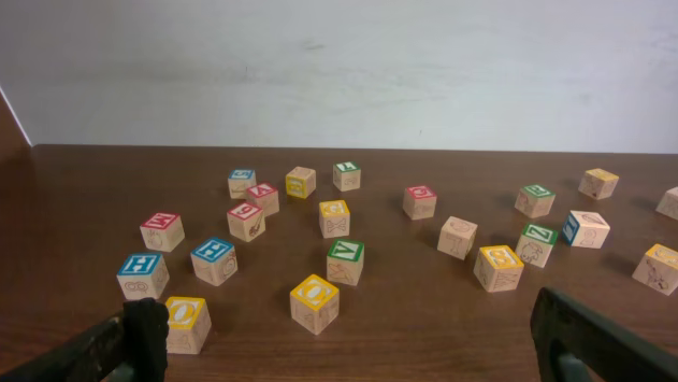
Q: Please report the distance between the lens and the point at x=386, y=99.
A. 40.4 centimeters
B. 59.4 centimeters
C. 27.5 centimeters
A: B. 59.4 centimeters
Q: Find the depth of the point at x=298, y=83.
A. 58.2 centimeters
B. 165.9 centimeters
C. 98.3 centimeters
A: A. 58.2 centimeters
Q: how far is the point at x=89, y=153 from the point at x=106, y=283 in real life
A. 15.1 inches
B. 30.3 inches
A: A. 15.1 inches
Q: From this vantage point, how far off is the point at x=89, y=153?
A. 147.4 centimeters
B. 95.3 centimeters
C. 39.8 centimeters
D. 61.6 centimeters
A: D. 61.6 centimeters
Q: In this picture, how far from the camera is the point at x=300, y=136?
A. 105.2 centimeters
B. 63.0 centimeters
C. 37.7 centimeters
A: B. 63.0 centimeters
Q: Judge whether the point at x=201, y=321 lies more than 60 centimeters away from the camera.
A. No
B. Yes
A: A. No
